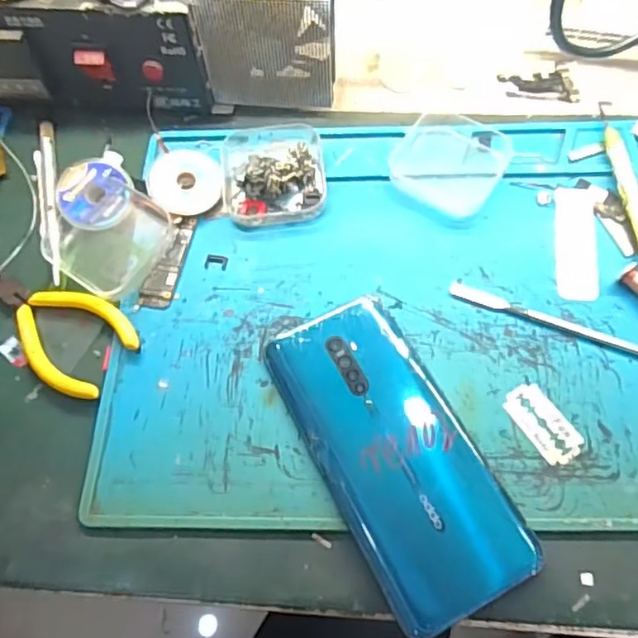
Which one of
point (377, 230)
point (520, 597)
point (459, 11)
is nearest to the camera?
point (520, 597)

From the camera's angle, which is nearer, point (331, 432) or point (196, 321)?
point (331, 432)

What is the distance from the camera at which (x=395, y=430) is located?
30.0 centimetres

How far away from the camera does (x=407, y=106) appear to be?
41.0 cm

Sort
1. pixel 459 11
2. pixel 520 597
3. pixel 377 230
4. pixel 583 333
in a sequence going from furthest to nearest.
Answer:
pixel 459 11 → pixel 377 230 → pixel 583 333 → pixel 520 597

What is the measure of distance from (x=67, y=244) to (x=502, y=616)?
310 millimetres

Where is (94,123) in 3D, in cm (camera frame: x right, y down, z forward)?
(-15.3, -13.4, 41.3)

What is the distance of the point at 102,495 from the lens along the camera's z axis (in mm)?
307

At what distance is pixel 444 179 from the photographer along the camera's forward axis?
36.8cm

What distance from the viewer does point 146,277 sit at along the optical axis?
35.3cm

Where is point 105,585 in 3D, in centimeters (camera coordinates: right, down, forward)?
(-10.0, 12.4, 29.0)

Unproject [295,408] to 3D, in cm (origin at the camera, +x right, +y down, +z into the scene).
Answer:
(-1.2, 4.6, 31.6)

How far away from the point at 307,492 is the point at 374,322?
0.310 ft

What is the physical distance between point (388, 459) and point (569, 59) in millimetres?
309

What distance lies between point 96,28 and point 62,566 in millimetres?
289

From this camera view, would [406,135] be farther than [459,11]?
No

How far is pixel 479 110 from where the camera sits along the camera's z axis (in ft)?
1.320

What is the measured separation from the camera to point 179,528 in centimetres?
29.9

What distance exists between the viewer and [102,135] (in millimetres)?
411

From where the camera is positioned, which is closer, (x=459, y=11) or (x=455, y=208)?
(x=455, y=208)

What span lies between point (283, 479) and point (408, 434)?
6.6cm

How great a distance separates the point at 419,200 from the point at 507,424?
14.3cm

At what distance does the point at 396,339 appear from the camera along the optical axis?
1.062 feet
